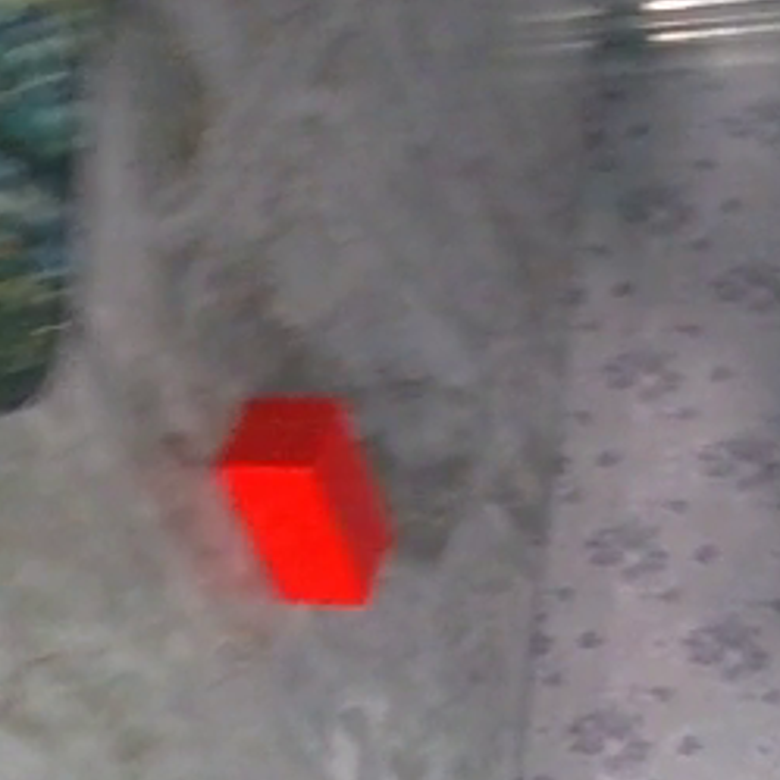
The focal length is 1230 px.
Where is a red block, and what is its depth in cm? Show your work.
Location: (299, 499)
Endpoints: (260, 398), (355, 607)
Span in pixels = sqrt((355 - 260)^2 + (607 - 398)^2) = 230 px
Physical span: about 6.8 cm
Distance = focal length * physical span / span in pixels = 1230 * 6.8 / 230 = 36.4 cm
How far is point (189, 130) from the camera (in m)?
0.322
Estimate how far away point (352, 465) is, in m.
0.359
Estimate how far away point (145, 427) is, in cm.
31.0
